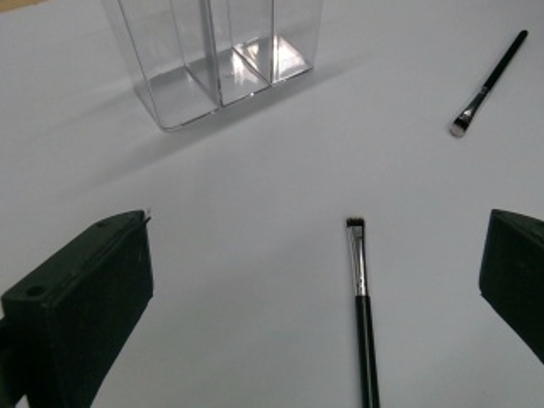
**Question:** farther from camera: the thin black brush located at (361, 306) or the white table located at (43, 153)?
**Answer:** white table

**Question:** What's the camera depth reading for point (471, 73) in metres? Number only.
**Answer:** 0.286

**Question:** Measure point (471, 73) to the white table located at (43, 153), straight line. In metres, please. Number only.
**Answer:** 0.315

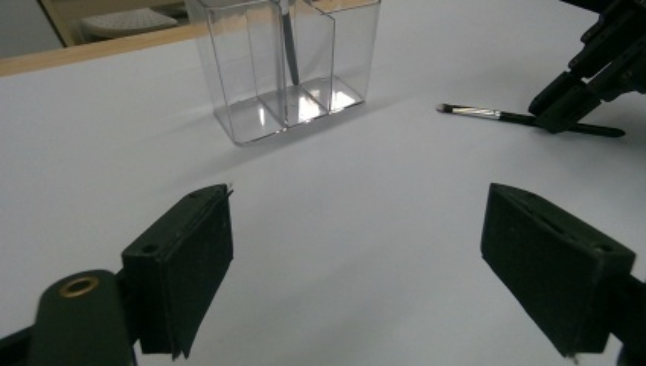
**Question:** farther from camera: point (494, 317) or point (265, 29)?
**Answer:** point (265, 29)

**Question:** What's the camera depth reading for point (584, 93) in metres? Number only.
**Answer:** 0.251

**Question:** Measure point (2, 141) to point (401, 19), straight line. In metres, please. Number only.
**Answer:** 0.446

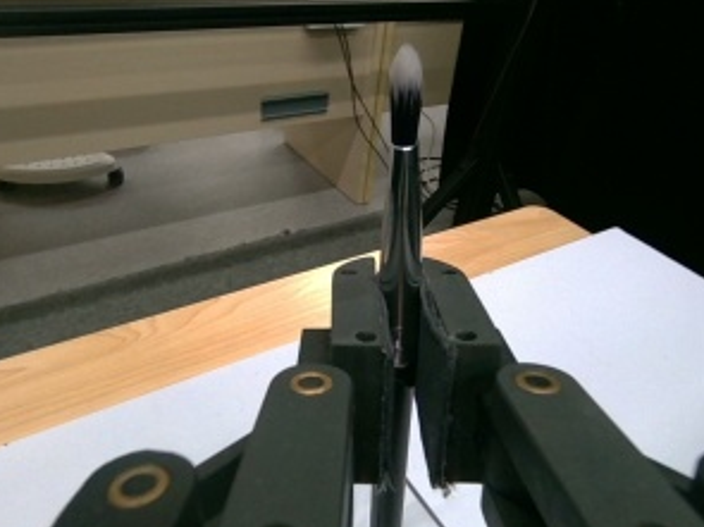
**Question:** farther from camera: point (215, 67) or point (89, 361)?
**Answer:** point (215, 67)

**Question:** What's the camera depth reading for point (84, 411) in metres? Number only.
**Answer:** 0.348

**Question:** Measure point (84, 411) to point (89, 361), straight line. In metres, please. Number only.
**Answer:** 0.047

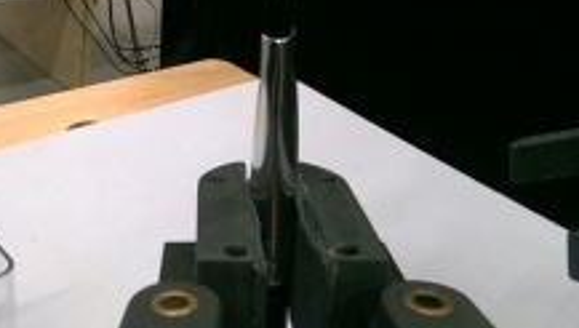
**Question:** farther from camera: point (214, 113) or point (284, 161)?
**Answer:** point (214, 113)

**Question:** What's the camera depth reading for the slim makeup brush located at (276, 100) in metres? Number only.
**Answer:** 0.094

**Question:** Measure the slim makeup brush located at (276, 100) to point (180, 145), straight line. In metres, please. Number only.
**Answer:** 0.421

